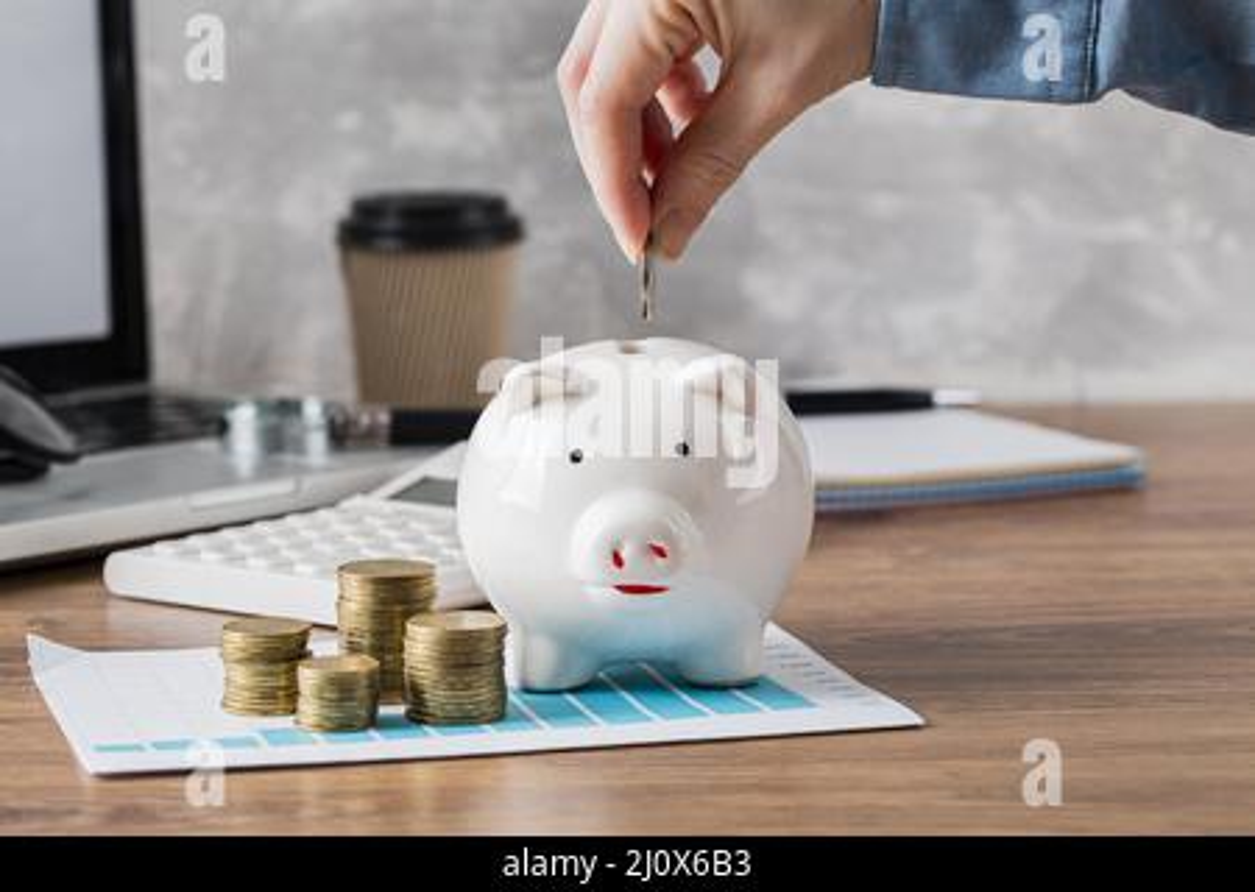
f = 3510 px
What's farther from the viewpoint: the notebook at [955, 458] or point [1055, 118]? point [1055, 118]
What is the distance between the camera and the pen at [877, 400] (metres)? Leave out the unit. 1.59
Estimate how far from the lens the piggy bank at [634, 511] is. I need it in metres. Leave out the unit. 1.12
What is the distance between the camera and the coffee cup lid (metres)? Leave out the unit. 1.62
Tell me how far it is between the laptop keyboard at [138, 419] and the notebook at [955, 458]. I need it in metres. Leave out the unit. 0.36
